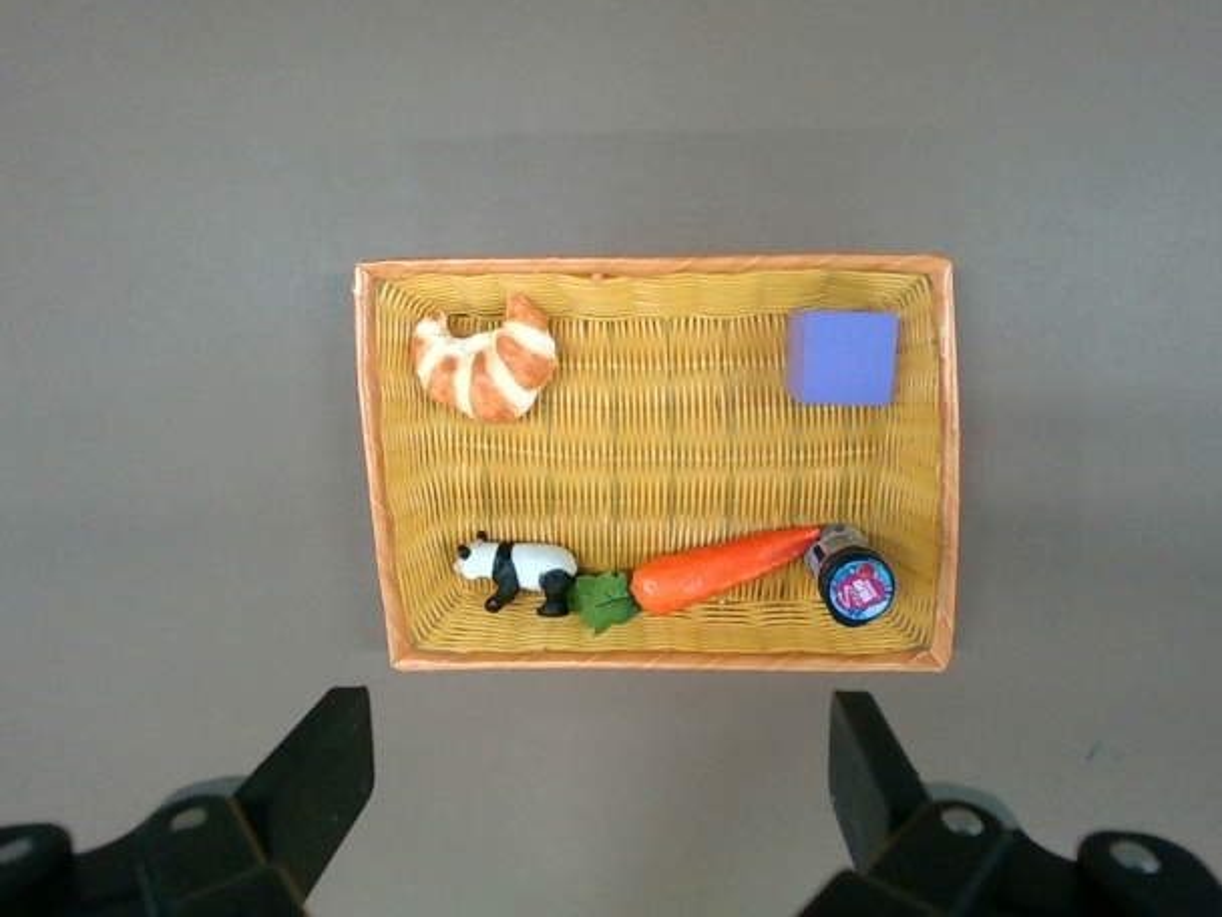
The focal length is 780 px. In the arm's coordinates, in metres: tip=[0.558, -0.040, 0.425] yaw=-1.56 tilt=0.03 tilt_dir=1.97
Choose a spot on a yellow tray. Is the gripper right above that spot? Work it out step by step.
Yellow tray: pixel (664, 443)
Going straight down, the gripper lands at: (650, 470)
Error right in the image ≈ 0.010 m
Error up in the image ≈ 0.021 m
Image right, in the arm's axes = (cos(yaw), sin(yaw)) = (cos(-1.56), sin(-1.56)) = (0.011, -1.000)
Image up, in the arm's axes = (-sin(yaw), cos(yaw)) = (1.000, 0.011)
Move = error right × image right + error up × image up = 0.010 × (0.011, -1.000) + 0.021 × (1.000, 0.011) = (0.021, -0.010) m
Target = tip + move = (0.558, -0.040) + (0.021, -0.010) = (0.579, -0.050) m
Length of the move = √(0.021² + (-0.010)²) = 0.023 m
Lined up (within 0.02 m)? 0.023 ≥ 0.02, so no
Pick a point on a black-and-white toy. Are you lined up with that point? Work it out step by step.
Black-and-white toy: pixel (519, 566)
Going straight down, the gripper lands at: (650, 470)
Error right in the image ≈ -0.096 m
Error up in the image ≈ -0.064 m
Image right, in the arm's axes = (cos(yaw), sin(yaw)) = (cos(-1.56), sin(-1.56)) = (0.011, -1.000)
Image up, in the arm's axes = (-sin(yaw), cos(yaw)) = (1.000, 0.011)
Move = error right × image right + error up × image up = -0.096 × (0.011, -1.000) + (-0.064) × (1.000, 0.011) = (-0.065, 0.095) m
Target = tip + move = (0.558, -0.040) + (-0.065, 0.095) = (0.493, 0.055) m
Length of the move = √((-0.065)² + 0.095²) = 0.115 m
Lined up (within 0.02 m)? 0.115 ≥ 0.02, so no
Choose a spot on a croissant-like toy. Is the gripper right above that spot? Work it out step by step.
Croissant-like toy: pixel (489, 375)
Going straight down, the gripper lands at: (650, 470)
Error right in the image ≈ -0.108 m
Error up in the image ≈ 0.074 m
Image right, in the arm's axes = (cos(yaw), sin(yaw)) = (cos(-1.56), sin(-1.56)) = (0.011, -1.000)
Image up, in the arm's axes = (-sin(yaw), cos(yaw)) = (1.000, 0.011)
Move = error right × image right + error up × image up = -0.108 × (0.011, -1.000) + 0.074 × (1.000, 0.011) = (0.073, 0.109) m
Target = tip + move = (0.558, -0.040) + (0.073, 0.109) = (0.631, 0.069) m
Length of the move = √(0.073² + 0.109²) = 0.131 m
Lined up (within 0.02 m)? 0.131 ≥ 0.02, so no
